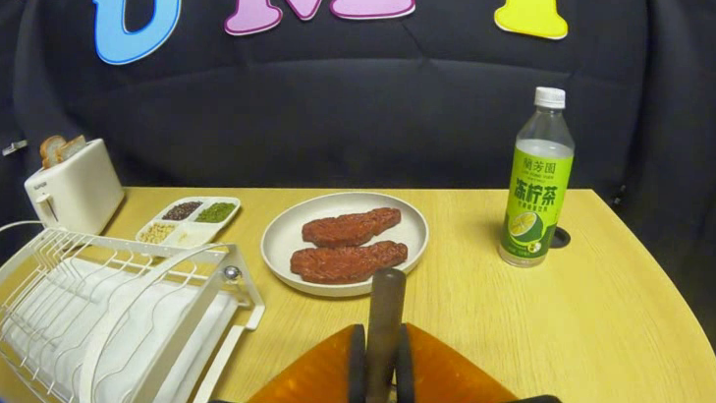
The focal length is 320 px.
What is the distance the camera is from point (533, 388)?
0.18 meters

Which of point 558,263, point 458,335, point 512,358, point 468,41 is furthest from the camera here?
point 468,41

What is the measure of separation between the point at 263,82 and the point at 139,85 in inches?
12.80

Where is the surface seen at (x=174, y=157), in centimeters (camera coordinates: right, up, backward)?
(-42.6, 11.3, -65.2)

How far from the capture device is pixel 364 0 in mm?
464

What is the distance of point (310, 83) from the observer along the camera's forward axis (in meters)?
0.55

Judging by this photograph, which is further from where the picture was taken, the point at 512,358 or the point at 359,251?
the point at 359,251

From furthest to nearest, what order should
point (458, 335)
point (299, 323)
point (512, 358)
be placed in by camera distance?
point (299, 323), point (458, 335), point (512, 358)

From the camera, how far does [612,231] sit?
342 mm

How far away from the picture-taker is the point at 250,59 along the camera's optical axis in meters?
0.53

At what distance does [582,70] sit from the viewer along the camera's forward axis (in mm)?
484

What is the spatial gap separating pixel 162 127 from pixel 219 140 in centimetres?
15.9

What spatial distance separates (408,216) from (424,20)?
1.309 ft

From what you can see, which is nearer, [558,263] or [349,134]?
[558,263]

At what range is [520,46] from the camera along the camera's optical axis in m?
0.48

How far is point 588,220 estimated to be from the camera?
0.37 m

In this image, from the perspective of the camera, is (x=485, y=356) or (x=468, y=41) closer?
(x=485, y=356)

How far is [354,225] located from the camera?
1.309 ft

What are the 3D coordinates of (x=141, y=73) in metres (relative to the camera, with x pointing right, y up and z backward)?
(-0.496, 0.325, -0.548)

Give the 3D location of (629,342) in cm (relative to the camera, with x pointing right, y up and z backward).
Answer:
(24.5, -15.2, -18.6)

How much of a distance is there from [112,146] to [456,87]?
841 millimetres

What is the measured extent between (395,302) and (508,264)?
0.26 metres

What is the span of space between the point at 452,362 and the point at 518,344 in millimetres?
174
